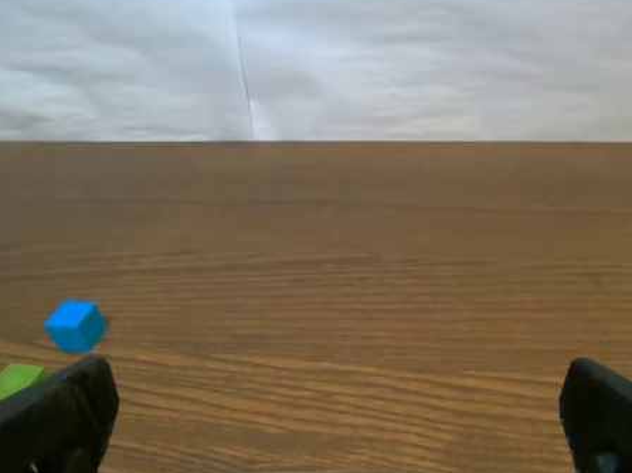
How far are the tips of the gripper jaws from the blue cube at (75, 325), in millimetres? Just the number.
300

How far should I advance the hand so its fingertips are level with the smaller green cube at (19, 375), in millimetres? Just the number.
136

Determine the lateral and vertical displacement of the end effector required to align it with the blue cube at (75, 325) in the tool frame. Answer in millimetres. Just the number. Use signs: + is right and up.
[-191, -137]

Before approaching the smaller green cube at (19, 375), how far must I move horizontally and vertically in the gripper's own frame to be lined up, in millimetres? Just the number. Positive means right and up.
[-202, -138]

